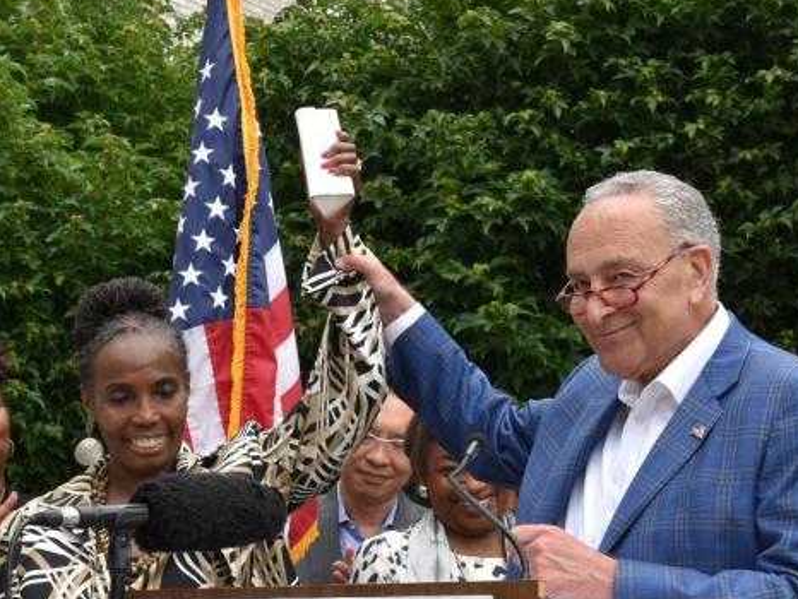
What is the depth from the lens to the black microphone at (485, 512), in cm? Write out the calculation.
Edge pixels: (465, 450), (524, 579)
Actual size across the line of sight ≈ 23.3 cm
Size in the image = √((524 − 465)² + (579 − 450)²) = 142 px
Focal length ≈ 1880 px
Depth = focal length × actual size ÷ size in the image = 1880 × 23.3 ÷ 142 = 308.5 cm
